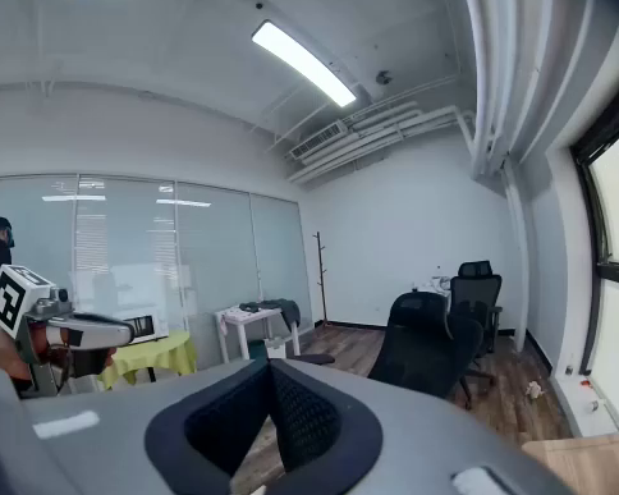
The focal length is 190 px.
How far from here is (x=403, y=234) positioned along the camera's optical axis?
2.760 metres

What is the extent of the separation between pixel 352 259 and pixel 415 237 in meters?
1.048

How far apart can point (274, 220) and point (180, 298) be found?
186.3 cm

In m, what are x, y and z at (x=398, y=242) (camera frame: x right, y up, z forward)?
(1.305, 0.085, 2.805)

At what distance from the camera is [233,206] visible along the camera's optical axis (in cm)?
255.3

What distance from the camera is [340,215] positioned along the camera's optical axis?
11.232 ft

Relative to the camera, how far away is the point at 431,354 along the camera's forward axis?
2.353 feet

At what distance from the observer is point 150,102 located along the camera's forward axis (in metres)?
1.724

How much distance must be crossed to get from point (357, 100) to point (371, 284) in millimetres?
2744

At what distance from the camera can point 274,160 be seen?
3.337 meters

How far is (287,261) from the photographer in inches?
124.73

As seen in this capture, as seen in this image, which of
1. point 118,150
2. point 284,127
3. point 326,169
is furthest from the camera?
point 326,169

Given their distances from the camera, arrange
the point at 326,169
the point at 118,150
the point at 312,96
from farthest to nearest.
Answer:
1. the point at 326,169
2. the point at 312,96
3. the point at 118,150

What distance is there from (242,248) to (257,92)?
2123 millimetres

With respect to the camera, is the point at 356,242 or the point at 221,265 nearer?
the point at 221,265

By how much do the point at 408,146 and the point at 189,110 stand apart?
3.228 m

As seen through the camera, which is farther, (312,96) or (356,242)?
(356,242)

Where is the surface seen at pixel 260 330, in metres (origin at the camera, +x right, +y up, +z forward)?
(-0.661, -1.163, 2.473)

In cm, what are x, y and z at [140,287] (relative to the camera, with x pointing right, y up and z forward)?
(-171.7, -38.9, 147.9)

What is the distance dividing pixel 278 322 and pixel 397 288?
1846 millimetres

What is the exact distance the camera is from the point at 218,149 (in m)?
2.476

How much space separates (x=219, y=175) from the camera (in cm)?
243.8
